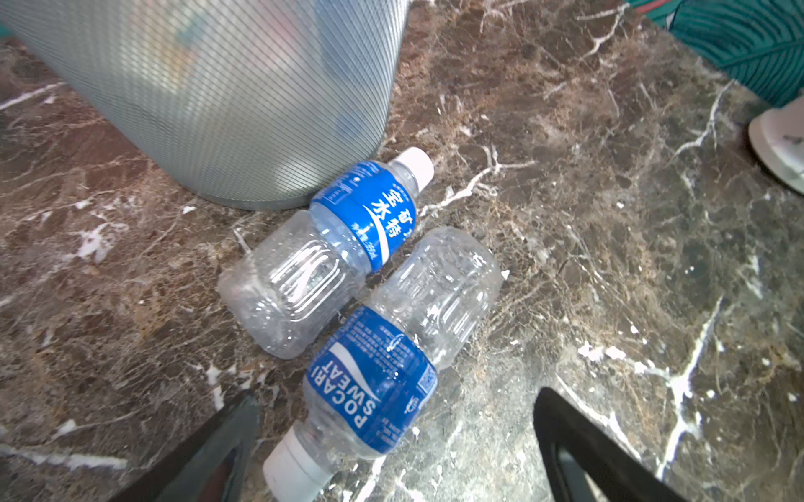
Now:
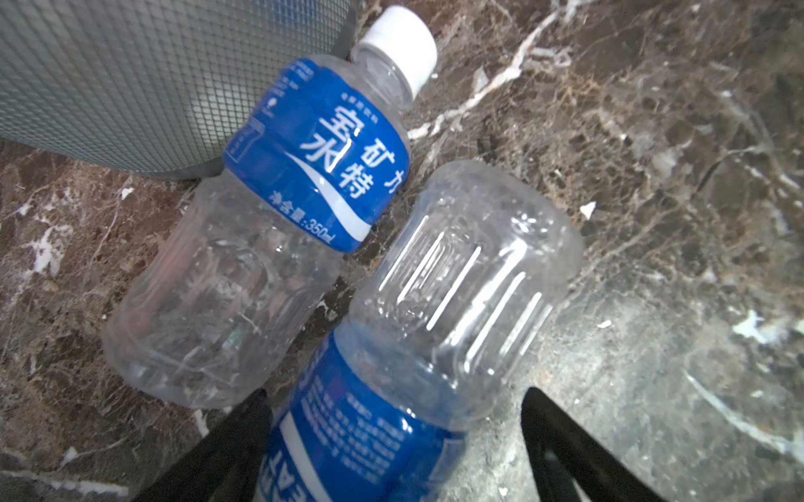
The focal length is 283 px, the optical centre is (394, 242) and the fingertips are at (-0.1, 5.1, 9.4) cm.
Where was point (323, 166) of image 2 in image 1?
[381, 216]
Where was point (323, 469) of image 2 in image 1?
[362, 365]
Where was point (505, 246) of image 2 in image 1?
[469, 270]
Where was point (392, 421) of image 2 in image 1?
[404, 342]
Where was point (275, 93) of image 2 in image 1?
[358, 175]
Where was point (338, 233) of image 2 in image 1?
[378, 254]
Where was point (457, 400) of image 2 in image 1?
[434, 342]
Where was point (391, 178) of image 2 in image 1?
[407, 231]
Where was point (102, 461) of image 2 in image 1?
[104, 434]
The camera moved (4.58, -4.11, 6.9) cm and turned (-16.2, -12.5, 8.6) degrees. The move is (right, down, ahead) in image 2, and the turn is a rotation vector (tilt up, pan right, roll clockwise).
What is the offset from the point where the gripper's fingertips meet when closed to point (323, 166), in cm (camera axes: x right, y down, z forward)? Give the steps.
Match in image 1: (381, 216)
Lens distortion: small
Corrected for the turn = (381, 216) rotated by (16.2, 12.5, -8.6) degrees = (434, 128)
Shift in x = 434 − 323 = 111 px
Pixels from centre = 434 − 394 = 40 px
Depth = (focal length × move right − pixels from centre × move ahead) / shift = (283 × 4.58 − 40 × 6.9) / 111 = (1296.14 − 276) / 111 = 1020.14 / 111 = 9.2 cm
Right of the camera ≈ -2.3 cm
Down from the camera ≈ -2.3 cm
Offset = (right, down, depth) − fingertips = (-2.3, -2.3, 9.2) − (-0.1, 5.1, 9.4) = (-2.2, -7.4, -0.2) cm
If I closed now, would that point be between the fingertips? no
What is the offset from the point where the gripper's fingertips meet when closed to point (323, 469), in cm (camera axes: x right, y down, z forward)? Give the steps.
Match in image 1: (362, 365)
Lens distortion: small
Corrected for the turn = (362, 365) rotated by (16.2, 12.5, -8.6) degrees = (436, 277)
Shift in y = 277 − 469 = -192 px
Pixels from centre = 277 − 242 = 35 px
Depth = (focal length × move down − pixels from centre × move ahead) / shift = (283 × (-4.11) − 35 × 6.9) / (-192) = (-1163.13 − 241.5) / (-192) = -1404.63 / (-192) = 7.3 cm
Right of the camera ≈ -1.8 cm
Down from the camera ≈ 5.5 cm
Offset = (right, down, depth) − fingertips = (-1.8, 5.5, 7.3) − (-0.1, 5.1, 9.4) = (-1.7, 0.4, -2.1) cm
If I closed now, would that point be between the fingertips? yes
